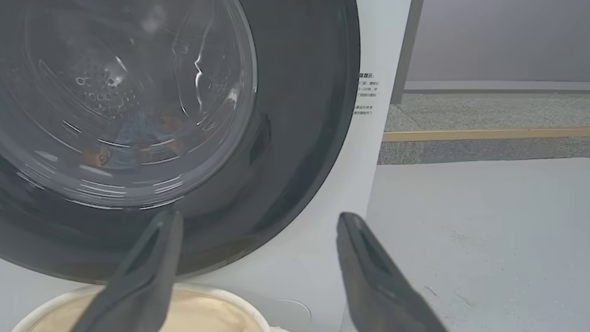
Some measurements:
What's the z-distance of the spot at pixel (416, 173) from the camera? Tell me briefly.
124.8 cm.

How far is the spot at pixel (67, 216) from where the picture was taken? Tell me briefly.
Depth: 42.7 cm.

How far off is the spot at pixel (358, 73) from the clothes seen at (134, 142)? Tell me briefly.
Approximately 26.6 cm.

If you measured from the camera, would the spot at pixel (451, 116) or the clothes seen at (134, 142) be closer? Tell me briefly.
the clothes seen at (134, 142)

